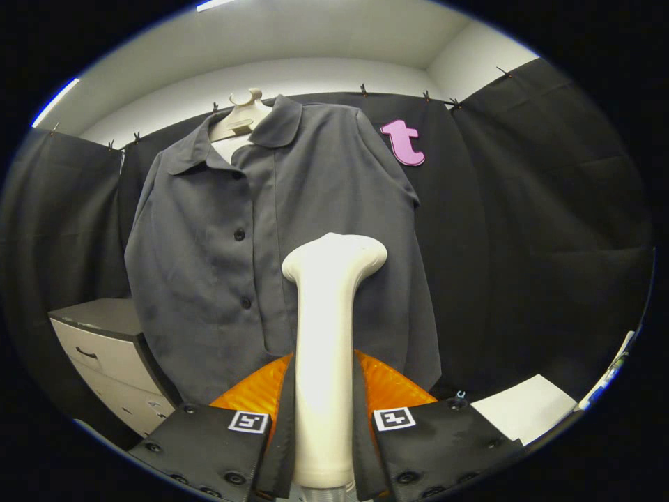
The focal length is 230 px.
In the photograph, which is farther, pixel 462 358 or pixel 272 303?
pixel 462 358

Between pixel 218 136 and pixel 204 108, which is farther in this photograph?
pixel 204 108

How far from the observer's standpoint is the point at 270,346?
0.867 feet

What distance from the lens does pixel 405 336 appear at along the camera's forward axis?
267 mm

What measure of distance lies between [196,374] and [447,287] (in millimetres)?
1011

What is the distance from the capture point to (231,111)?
13.27 inches

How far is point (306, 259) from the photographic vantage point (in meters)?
0.169

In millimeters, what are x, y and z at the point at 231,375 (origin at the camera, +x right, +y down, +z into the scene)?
(-147, 206, 259)

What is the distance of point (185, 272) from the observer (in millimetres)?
274

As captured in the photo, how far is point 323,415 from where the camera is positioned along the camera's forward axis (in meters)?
0.075

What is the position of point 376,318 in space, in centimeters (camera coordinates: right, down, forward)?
(5.3, 9.5, 26.6)

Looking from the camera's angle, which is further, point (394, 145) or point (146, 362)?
point (394, 145)

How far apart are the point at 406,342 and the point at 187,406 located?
270 mm

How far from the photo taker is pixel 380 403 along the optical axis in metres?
0.077

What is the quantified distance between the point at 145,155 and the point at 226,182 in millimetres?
1238

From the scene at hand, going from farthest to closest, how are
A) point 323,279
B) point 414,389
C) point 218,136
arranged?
point 218,136 → point 323,279 → point 414,389

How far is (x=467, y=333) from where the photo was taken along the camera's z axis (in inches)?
36.46

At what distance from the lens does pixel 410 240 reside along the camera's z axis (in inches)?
10.43

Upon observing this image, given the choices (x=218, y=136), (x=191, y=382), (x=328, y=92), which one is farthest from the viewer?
(x=328, y=92)

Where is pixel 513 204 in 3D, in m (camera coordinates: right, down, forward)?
(0.844, -0.260, 0.809)

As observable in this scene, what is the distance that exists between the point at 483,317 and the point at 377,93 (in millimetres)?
1487

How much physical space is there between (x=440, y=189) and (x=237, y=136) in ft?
3.090

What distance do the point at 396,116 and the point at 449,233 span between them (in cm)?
74.7
